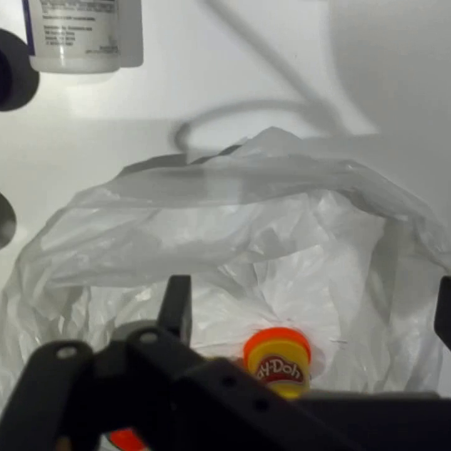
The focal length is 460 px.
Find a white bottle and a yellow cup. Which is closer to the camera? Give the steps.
White bottle: at (75, 34), depth ≈ 22.5 cm
Yellow cup: at (278, 361), depth ≈ 31.6 cm
Comparison: 22.5 < 31.6
Closer: white bottle
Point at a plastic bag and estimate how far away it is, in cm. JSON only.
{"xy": [126, 232], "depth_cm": 26.9}
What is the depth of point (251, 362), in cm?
33.3
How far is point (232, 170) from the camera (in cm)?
26.6
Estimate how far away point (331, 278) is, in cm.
32.4
